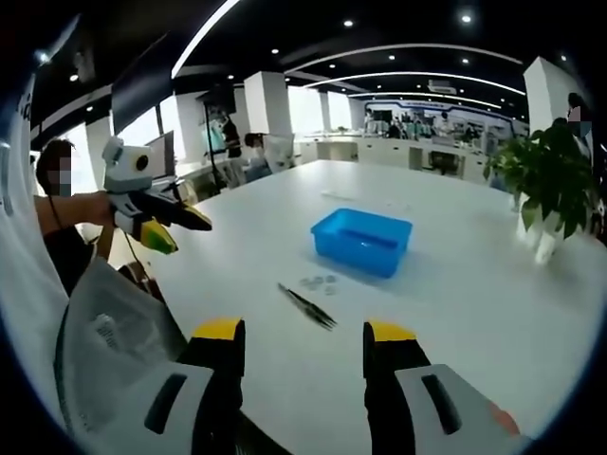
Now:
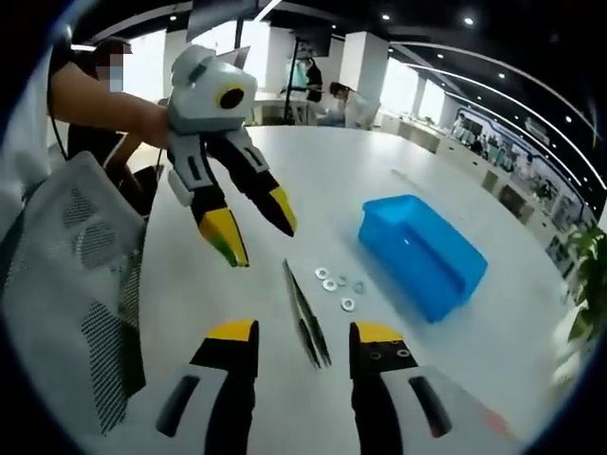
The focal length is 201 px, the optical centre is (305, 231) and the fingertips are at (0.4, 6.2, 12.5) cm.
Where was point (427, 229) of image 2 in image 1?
[361, 225]
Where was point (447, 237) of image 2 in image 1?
[376, 223]
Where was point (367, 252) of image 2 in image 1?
[326, 258]
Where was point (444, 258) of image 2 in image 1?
[381, 237]
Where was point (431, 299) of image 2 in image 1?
[381, 265]
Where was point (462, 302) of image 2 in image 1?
[401, 255]
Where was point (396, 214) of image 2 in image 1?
[335, 226]
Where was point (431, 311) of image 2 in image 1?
[385, 271]
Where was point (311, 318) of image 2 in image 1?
[311, 305]
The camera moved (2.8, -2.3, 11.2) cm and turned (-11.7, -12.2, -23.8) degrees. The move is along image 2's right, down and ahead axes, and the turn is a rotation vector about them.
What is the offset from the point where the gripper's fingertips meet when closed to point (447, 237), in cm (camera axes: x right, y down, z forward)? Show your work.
Match in image 1: (376, 223)
Lens distortion: large, but it mostly cancels out here
Corrected for the turn = (376, 223) rotated by (11.7, 12.2, 23.8) degrees = (435, 222)
Parallax in y = 222 − 237 = -15 px
Pixels from centre = 222 − 231 = -9 px
Depth = (focal length × move down − pixels from centre × move ahead) / parallax = (201 × (-2.3) − (-9) × 11.2) / (-15) = (-462.3 − (-100.8)) / (-15) = -361.5 / (-15) = 24.1 cm
Right of the camera ≈ 20.8 cm
Down from the camera ≈ 0.9 cm
From the fingertips = (right, down, depth) − fingertips = (20.8, 0.9, 24.1) − (0.4, 6.2, 12.5) = (20.4, -5.3, 11.6) cm
Would the fingertips close on that exact spot? no
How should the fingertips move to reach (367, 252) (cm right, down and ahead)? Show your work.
Match in image 1: (326, 258)
Lens distortion: small
Corrected for the turn = (326, 258) rotated by (11.7, 12.2, 23.8) degrees = (365, 233)
Parallax in y = 233 − 252 = -19 px
Pixels from centre = 233 − 231 = 2 px
Depth = (focal length × move down − pixels from centre × move ahead) / parallax = (201 × (-2.3) − 2 × 11.2) / (-19) = (-462.3 − 22.4) / (-19) = -484.7 / (-19) = 25.5 cm
Right of the camera ≈ 8.2 cm
Down from the camera ≈ 2.8 cm
From the fingertips = (right, down, depth) − fingertips = (8.2, 2.8, 25.5) − (0.4, 6.2, 12.5) = (7.8, -3.4, 13.0) cm
Would the fingertips close on that exact spot? no
